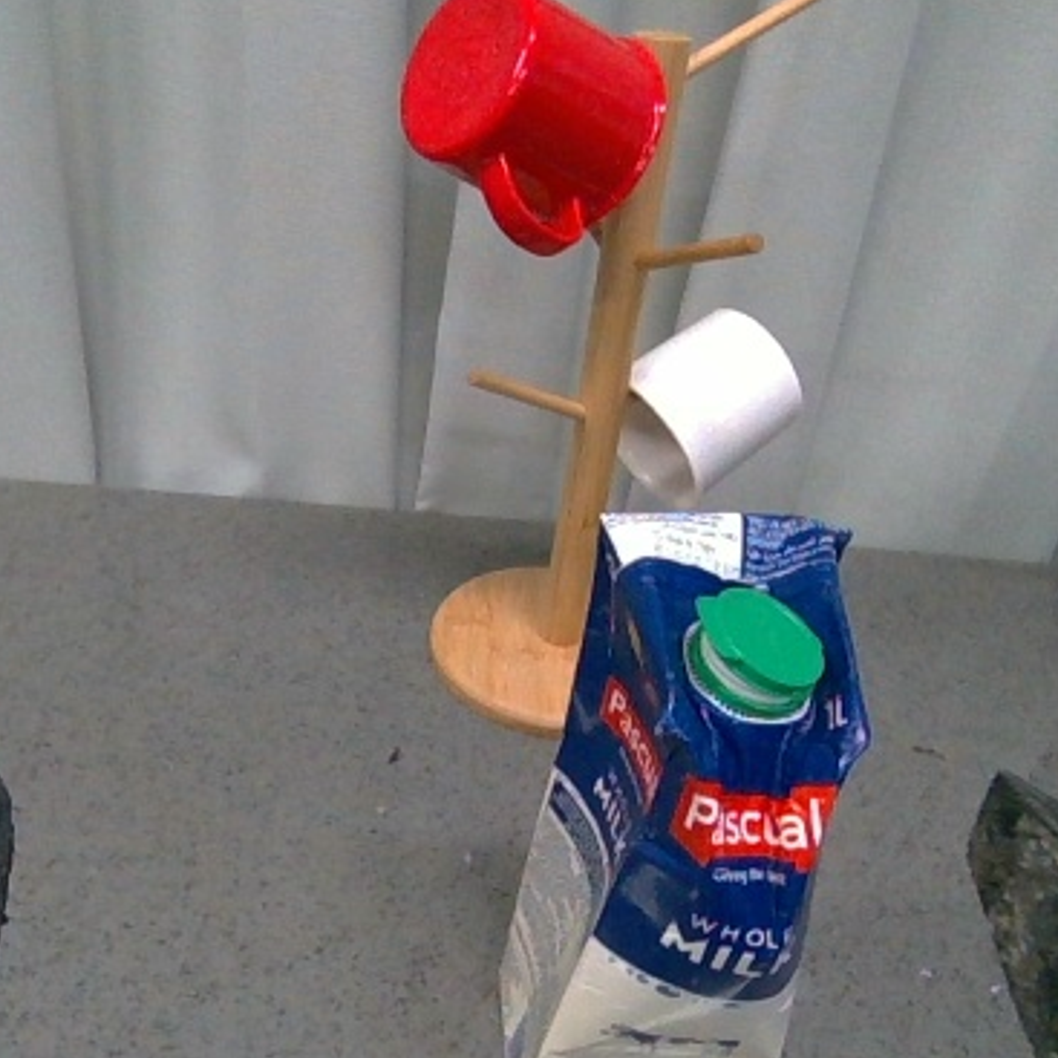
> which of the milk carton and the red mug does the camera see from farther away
the red mug
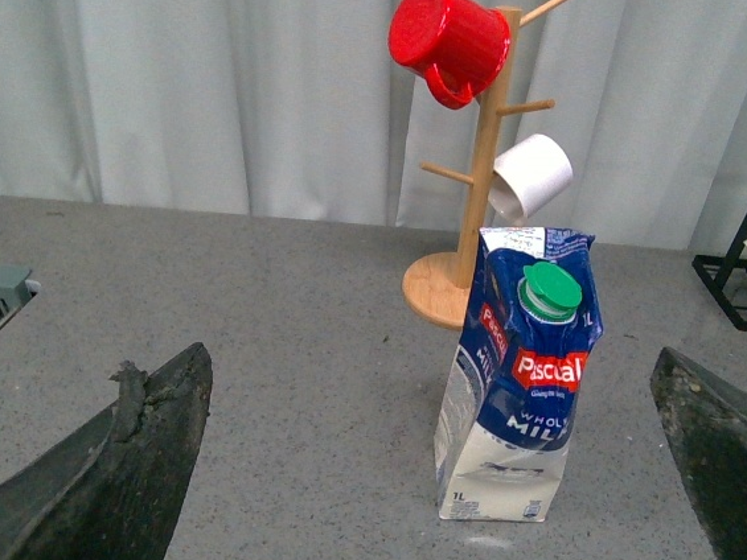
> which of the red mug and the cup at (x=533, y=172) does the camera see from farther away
the cup
